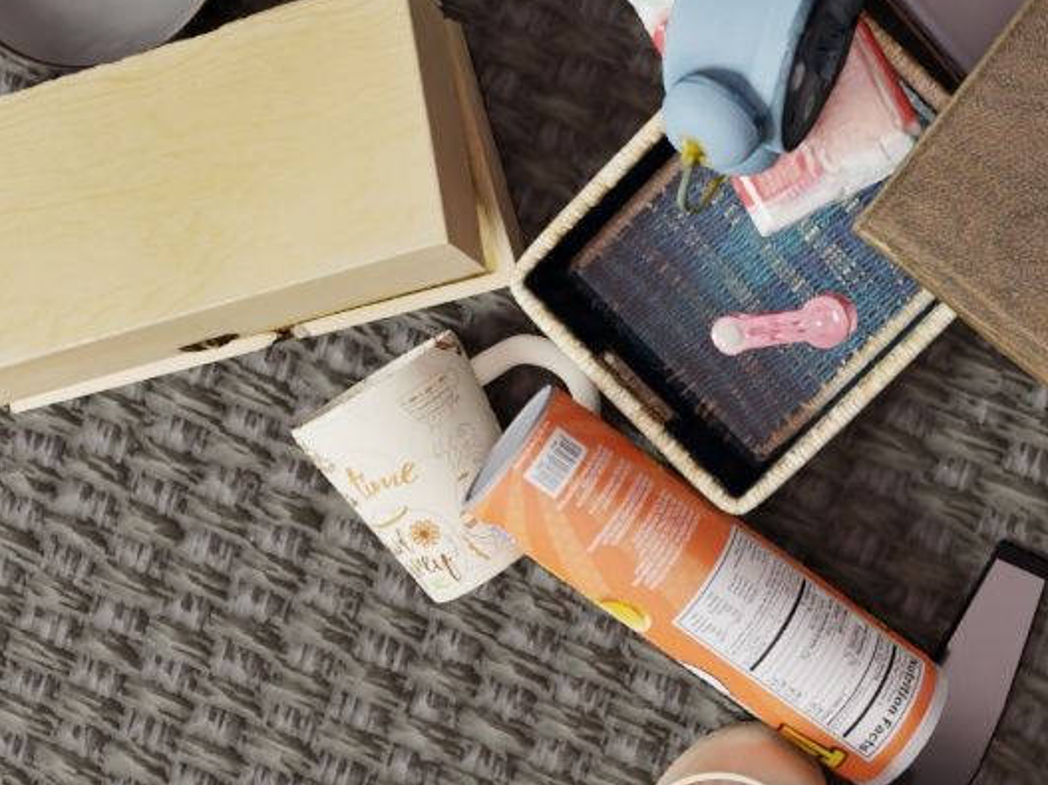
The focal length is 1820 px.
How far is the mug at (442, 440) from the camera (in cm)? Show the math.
Edges: (369, 528), (568, 356)
Physical span ≈ 11.6 cm
Span in the image = √((568 − 369)² + (528 − 356)²) = 263 px
Distance = focal length × physical span ÷ span in the image = 1820 × 11.6 ÷ 263 = 80.3 cm
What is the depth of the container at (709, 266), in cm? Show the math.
Edges: (616, 151), (869, 407)
Physical span ≈ 15.2 cm
Span in the image = √((869 − 616)² + (407 − 151)²) = 360 px
Distance = focal length × physical span ÷ span in the image = 1820 × 15.2 ÷ 360 = 76.8 cm
